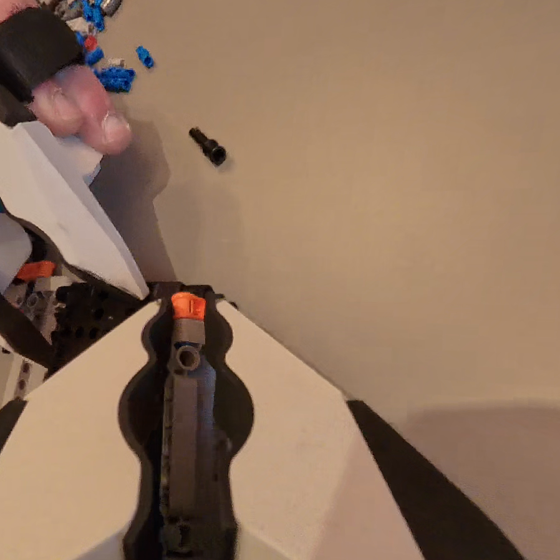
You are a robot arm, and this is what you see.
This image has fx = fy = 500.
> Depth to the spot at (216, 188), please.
Estimated at 20.9 cm.
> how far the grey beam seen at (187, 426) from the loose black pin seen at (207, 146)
Estimated: 12.1 cm.
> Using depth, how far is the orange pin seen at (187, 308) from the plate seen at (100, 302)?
Approximately 5.3 cm.
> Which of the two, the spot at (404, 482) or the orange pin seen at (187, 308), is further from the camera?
The orange pin seen at (187, 308) lies farther out.
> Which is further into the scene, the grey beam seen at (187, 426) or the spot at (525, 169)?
The spot at (525, 169), by depth.
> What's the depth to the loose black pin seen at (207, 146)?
Estimated at 20.9 cm.
